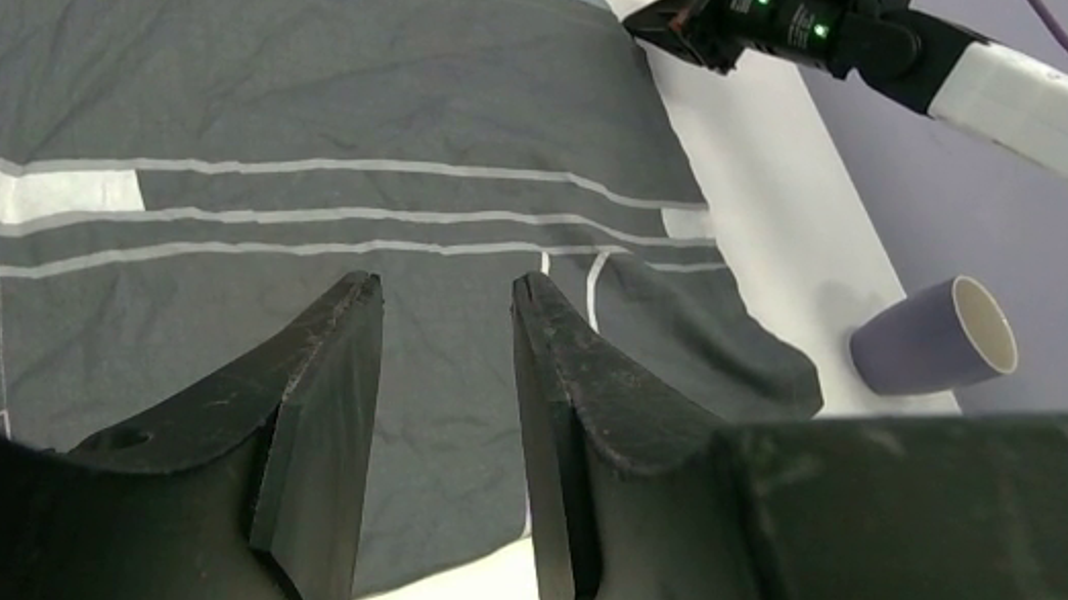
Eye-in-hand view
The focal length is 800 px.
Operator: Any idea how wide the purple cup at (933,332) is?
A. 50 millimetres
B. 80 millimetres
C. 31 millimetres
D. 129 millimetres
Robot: B
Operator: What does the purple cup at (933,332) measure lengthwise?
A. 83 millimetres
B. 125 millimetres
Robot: B
